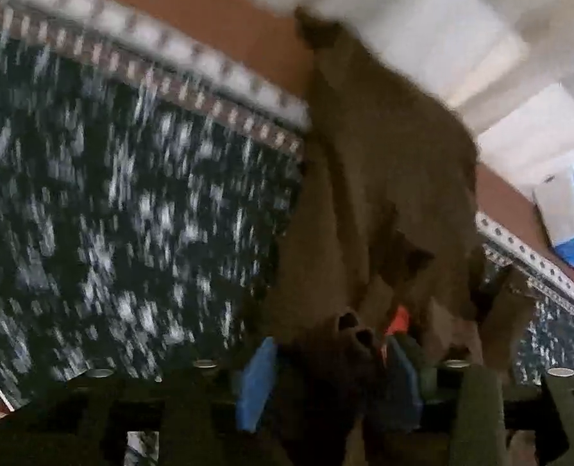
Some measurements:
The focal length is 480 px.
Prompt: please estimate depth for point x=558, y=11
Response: It's about 303 millimeters away.

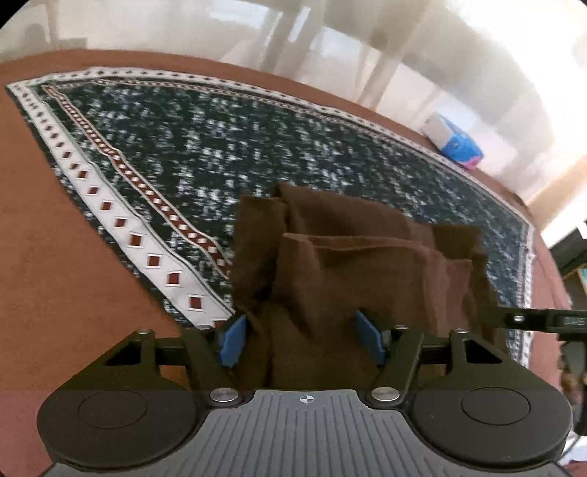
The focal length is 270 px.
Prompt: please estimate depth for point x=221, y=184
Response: It's about 211 millimeters away.

